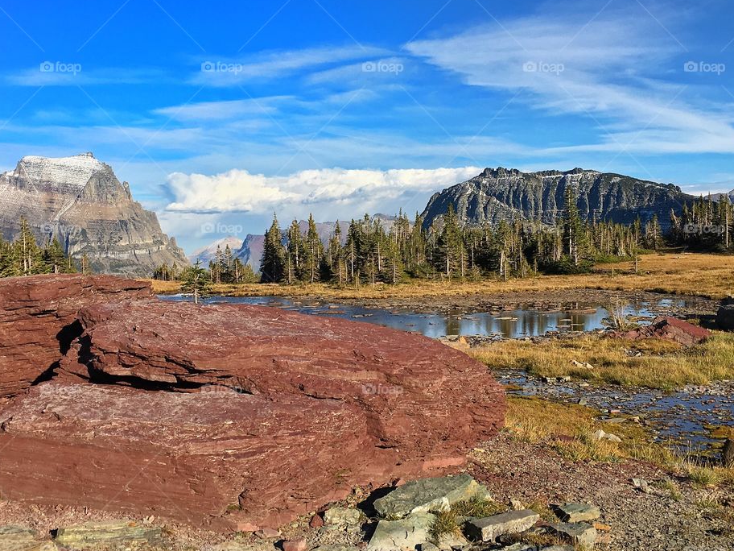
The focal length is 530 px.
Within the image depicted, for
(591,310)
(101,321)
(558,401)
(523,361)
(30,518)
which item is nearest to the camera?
(30,518)

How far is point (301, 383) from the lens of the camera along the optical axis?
11.2m

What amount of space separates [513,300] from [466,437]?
6302cm

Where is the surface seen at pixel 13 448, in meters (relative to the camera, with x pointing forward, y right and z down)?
(10.06, -6.78, 3.31)

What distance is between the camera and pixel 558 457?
1385 cm

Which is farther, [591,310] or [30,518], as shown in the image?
[591,310]

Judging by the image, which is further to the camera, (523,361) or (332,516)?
(523,361)

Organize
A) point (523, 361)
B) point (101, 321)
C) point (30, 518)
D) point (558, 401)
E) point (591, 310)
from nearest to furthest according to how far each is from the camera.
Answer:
point (30, 518) < point (101, 321) < point (558, 401) < point (523, 361) < point (591, 310)

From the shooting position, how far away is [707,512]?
35.1ft

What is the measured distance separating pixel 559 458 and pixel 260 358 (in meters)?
8.34

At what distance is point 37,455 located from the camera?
9975 mm

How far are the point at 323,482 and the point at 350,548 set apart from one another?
164cm

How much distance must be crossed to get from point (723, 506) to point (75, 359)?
14.5m

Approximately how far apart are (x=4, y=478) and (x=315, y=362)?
633 centimetres

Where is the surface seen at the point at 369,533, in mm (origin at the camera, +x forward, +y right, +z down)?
(9468, 51, 4662)

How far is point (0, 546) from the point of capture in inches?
339

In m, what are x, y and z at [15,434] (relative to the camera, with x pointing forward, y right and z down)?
(10.09, -6.75, 3.06)

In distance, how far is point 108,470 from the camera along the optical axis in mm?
9669

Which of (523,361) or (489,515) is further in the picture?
(523,361)

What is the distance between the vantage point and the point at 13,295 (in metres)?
13.1

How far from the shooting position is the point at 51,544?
863 centimetres

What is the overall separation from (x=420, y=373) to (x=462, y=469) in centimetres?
254

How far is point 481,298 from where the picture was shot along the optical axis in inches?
3117
